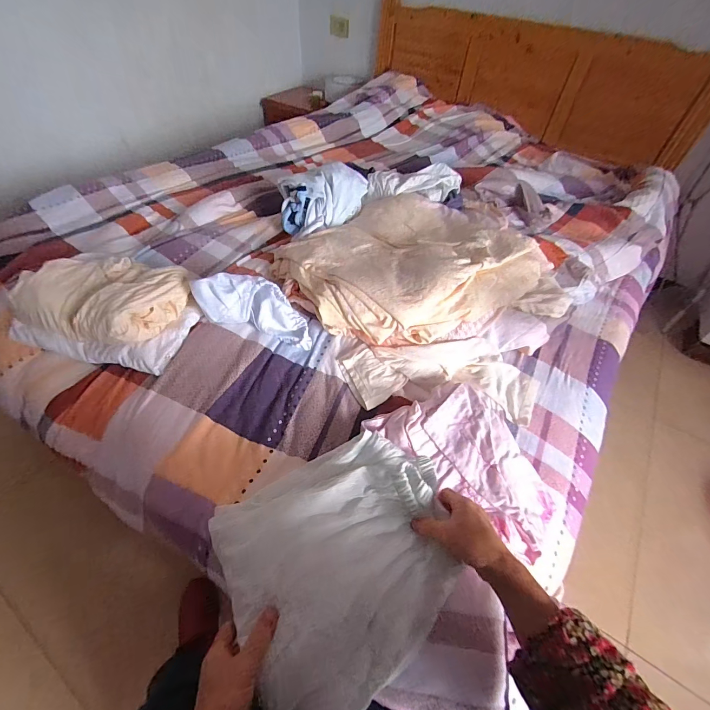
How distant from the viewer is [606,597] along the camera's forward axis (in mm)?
953

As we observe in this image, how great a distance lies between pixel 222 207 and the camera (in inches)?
39.27

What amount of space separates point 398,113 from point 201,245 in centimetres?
109.4

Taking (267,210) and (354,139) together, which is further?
(354,139)

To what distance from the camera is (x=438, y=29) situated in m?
1.531

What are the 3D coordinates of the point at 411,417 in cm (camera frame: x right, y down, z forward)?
(9.2, 10.2, 56.8)

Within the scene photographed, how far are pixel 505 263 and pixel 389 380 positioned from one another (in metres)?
0.356

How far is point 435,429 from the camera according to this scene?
0.568 m

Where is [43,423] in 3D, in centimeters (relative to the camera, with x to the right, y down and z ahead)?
(-54.1, 11.9, 60.4)

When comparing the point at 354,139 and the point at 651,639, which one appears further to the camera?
the point at 354,139

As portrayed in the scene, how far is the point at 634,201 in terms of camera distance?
1022 millimetres

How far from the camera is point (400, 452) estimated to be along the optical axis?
53.6 cm

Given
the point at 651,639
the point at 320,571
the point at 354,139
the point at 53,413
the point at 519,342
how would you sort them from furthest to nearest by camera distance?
the point at 354,139
the point at 651,639
the point at 519,342
the point at 53,413
the point at 320,571

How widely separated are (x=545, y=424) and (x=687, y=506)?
85.1 centimetres

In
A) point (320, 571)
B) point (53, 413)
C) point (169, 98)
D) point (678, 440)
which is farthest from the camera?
point (169, 98)

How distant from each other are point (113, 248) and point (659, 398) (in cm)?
185.6

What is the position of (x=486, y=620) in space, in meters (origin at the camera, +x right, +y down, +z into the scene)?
(0.159, 0.319, 0.420)

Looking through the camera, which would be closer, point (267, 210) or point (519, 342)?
point (519, 342)

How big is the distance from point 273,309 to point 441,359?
0.341 m

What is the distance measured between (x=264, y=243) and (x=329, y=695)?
86.0 centimetres

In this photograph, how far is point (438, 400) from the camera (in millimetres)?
596

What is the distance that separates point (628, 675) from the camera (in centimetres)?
30.3

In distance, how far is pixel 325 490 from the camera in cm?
46.9
